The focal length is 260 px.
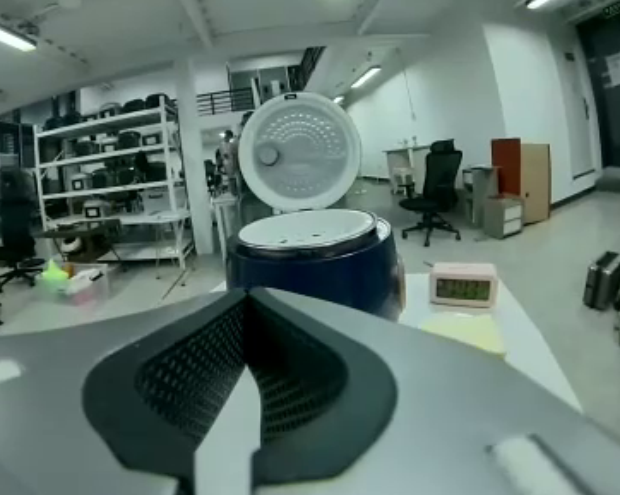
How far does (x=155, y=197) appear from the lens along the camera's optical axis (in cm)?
257.2

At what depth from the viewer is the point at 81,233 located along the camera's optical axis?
2.012m

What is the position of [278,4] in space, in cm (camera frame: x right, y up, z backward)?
(-22.5, 261.8, -201.2)

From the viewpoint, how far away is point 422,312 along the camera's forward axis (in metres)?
0.542

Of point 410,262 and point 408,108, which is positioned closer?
point 410,262

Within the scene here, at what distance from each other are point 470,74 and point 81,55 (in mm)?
5163

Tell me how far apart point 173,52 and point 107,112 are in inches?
47.24

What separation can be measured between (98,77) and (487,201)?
5.185 meters

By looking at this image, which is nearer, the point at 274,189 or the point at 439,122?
the point at 274,189

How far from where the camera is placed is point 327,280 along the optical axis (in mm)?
332

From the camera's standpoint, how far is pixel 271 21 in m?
2.345

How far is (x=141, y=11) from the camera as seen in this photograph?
4.919 feet

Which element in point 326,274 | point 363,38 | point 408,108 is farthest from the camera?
point 408,108

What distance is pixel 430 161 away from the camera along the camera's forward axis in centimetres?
300.5

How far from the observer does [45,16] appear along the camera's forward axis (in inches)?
38.12

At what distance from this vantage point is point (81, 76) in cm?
215.9

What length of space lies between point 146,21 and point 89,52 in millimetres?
1075

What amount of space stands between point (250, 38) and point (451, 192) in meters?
3.099

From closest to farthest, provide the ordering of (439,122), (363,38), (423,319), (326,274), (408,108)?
1. (326,274)
2. (423,319)
3. (363,38)
4. (439,122)
5. (408,108)

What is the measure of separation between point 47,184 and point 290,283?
14.396 ft

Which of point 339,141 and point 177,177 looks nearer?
point 339,141

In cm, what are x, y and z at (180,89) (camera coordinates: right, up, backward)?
(-160.5, 193.2, -255.9)

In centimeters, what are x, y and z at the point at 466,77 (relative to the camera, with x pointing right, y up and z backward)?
(215.8, 198.4, -273.6)
